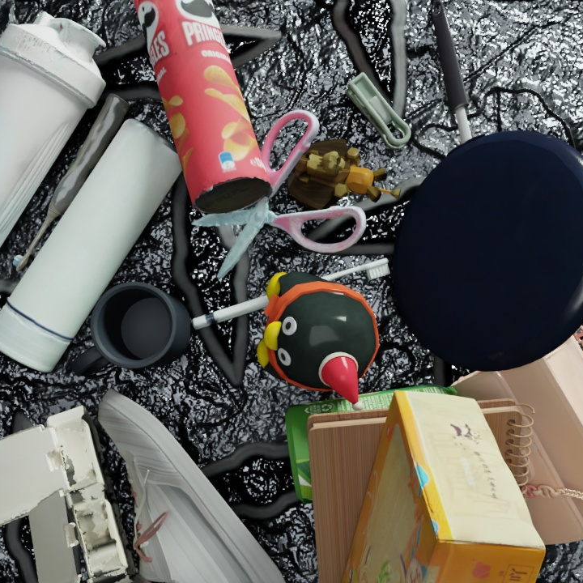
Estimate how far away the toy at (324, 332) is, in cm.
61.8
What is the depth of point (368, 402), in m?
0.585
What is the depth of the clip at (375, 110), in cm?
68.0
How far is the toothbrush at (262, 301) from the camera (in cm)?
67.5
